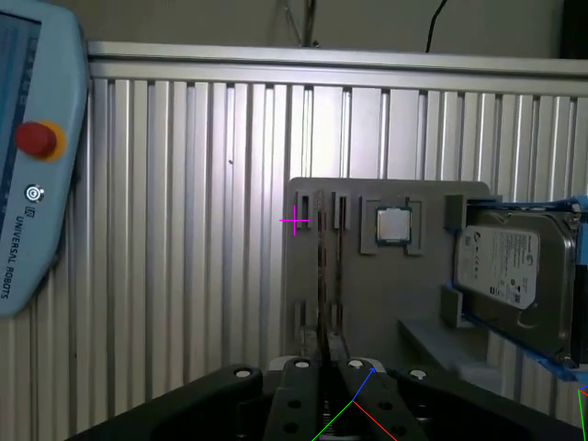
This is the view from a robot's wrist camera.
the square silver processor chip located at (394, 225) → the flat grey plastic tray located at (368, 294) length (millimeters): 74
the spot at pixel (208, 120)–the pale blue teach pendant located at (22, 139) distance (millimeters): 160
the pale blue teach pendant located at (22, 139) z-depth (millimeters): 309
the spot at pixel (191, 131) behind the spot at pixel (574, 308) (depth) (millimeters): 142
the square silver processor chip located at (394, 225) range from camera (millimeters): 353
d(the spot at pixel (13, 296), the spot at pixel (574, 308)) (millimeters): 452
